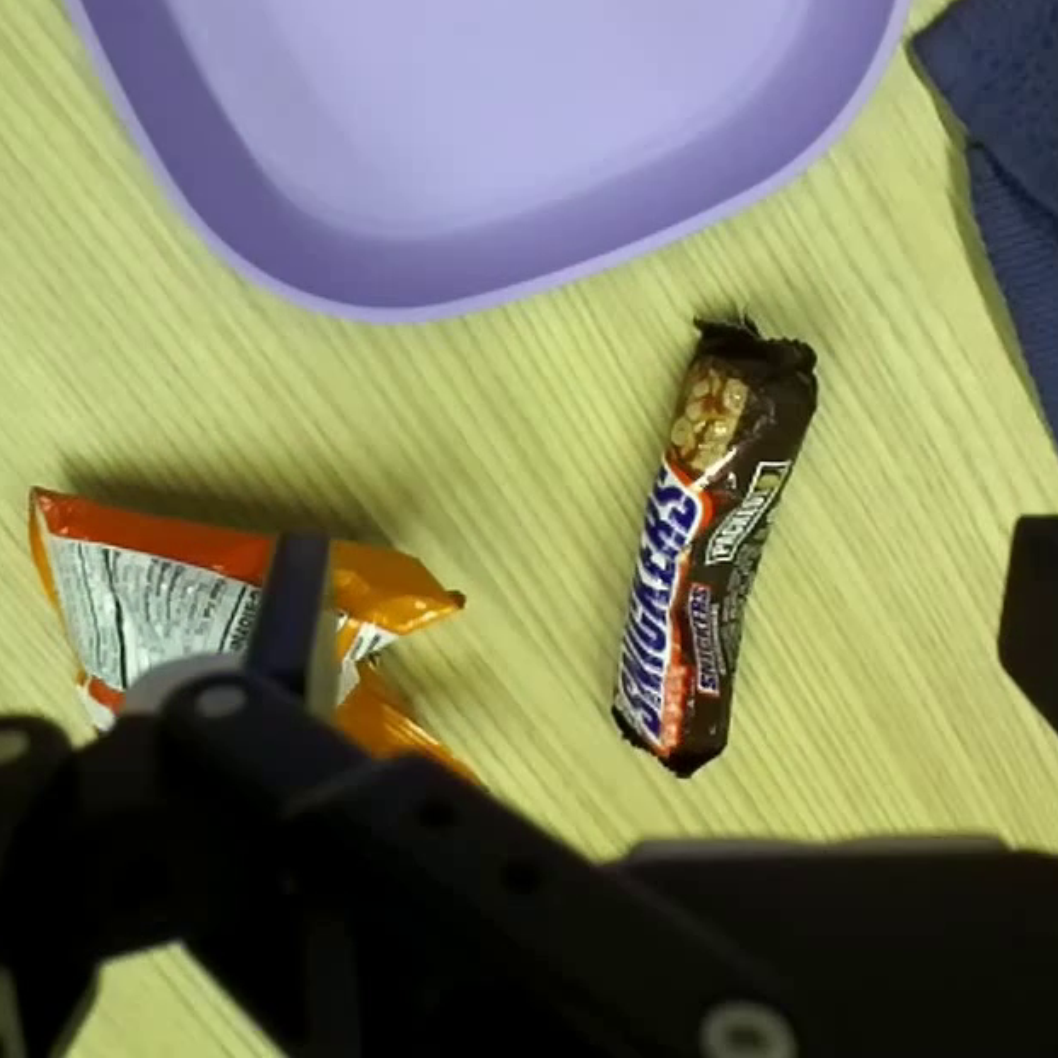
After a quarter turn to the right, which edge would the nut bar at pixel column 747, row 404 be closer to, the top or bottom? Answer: bottom
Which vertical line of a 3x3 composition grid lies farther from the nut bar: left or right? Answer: left
